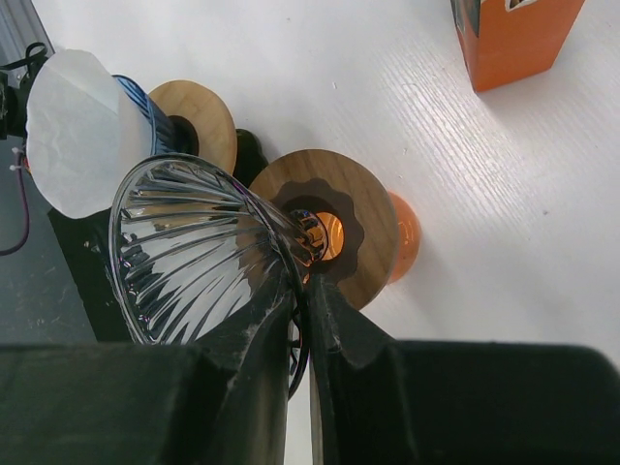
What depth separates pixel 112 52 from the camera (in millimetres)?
496

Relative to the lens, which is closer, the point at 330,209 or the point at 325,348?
the point at 325,348

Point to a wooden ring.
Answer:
(360, 233)

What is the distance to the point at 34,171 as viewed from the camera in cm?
25.9

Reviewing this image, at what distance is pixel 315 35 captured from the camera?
36.9 cm

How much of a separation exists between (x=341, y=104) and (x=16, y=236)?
555 millimetres

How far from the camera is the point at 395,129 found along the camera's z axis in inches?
13.22

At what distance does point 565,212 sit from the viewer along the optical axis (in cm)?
28.1

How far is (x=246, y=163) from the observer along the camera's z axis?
387 millimetres

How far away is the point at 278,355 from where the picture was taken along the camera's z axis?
95mm

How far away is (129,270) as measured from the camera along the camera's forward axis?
0.178 m

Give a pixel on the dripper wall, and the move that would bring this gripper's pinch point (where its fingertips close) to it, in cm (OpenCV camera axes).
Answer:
[185, 243], offset (-5.9, -1.1, 4.3)

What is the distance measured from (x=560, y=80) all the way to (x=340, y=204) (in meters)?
0.211

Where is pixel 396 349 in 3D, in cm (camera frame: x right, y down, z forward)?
(0.8, 1.1, 3.4)

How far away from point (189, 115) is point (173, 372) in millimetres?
315

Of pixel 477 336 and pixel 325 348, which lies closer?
pixel 325 348

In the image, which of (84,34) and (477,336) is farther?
(84,34)

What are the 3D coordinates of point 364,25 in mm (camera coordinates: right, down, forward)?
(53, -187, 347)

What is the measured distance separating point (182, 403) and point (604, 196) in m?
0.328
